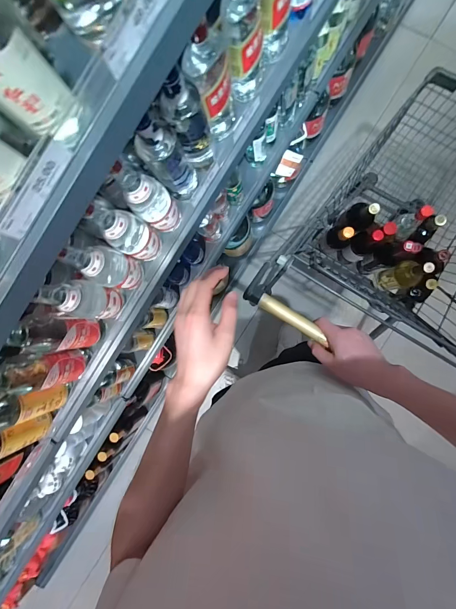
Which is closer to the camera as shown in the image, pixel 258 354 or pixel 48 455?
pixel 48 455

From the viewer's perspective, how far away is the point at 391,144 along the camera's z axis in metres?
0.975

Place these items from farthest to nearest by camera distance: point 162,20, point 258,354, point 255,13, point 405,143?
1. point 258,354
2. point 405,143
3. point 255,13
4. point 162,20

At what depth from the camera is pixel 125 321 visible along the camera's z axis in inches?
26.16

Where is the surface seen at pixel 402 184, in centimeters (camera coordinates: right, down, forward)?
(60.3, -41.4, 102.5)

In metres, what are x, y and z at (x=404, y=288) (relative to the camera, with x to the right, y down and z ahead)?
(0.532, -0.047, 0.891)

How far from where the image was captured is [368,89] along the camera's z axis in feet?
4.366

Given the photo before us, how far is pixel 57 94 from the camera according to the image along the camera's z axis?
26.7cm

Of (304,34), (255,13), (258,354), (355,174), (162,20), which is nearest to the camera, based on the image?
(162,20)

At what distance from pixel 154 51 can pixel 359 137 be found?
1.337m

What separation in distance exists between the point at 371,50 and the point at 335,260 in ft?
3.033

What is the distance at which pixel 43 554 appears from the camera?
1.217 meters

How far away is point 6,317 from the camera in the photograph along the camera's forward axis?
0.329m

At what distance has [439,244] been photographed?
3.122 ft

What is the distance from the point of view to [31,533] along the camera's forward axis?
970 millimetres

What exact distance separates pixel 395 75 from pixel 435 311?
1.191m

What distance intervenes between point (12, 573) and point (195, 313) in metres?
1.269

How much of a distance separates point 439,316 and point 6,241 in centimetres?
96.0

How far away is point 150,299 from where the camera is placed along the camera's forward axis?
683mm

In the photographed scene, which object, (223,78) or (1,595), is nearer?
(223,78)

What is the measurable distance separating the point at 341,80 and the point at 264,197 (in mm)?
555

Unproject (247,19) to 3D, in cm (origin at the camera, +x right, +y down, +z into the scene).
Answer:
(3.1, -46.9, 48.6)

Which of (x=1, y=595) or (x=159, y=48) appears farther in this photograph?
(x=1, y=595)
